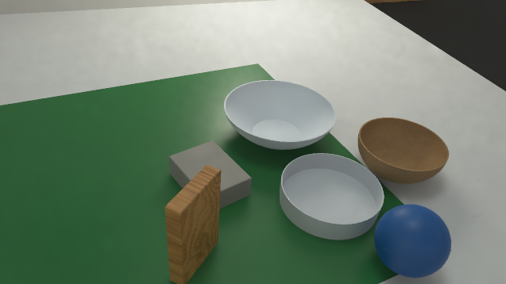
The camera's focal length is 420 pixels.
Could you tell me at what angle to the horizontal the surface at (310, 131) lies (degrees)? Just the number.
37
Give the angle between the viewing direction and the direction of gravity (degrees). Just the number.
53
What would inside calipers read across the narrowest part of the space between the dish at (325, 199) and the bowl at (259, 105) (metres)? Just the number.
0.012
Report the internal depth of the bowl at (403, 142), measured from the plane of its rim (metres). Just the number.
0.036
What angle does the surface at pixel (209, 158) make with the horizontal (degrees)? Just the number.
0
